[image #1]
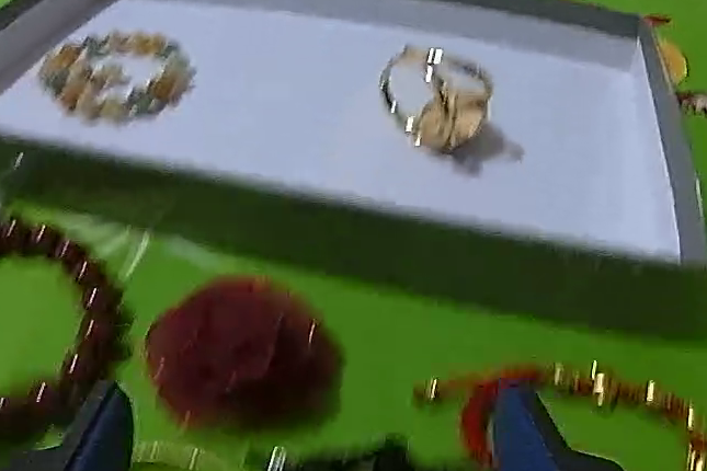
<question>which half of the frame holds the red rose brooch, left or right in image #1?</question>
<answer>Left</answer>
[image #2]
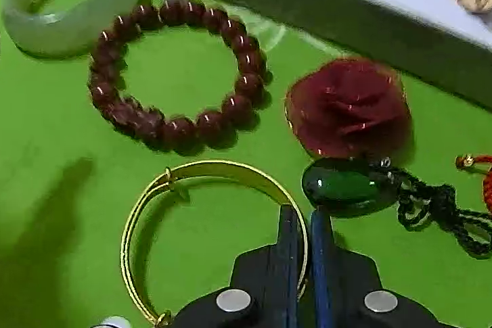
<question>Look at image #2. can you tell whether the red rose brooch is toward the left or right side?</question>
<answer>Right</answer>
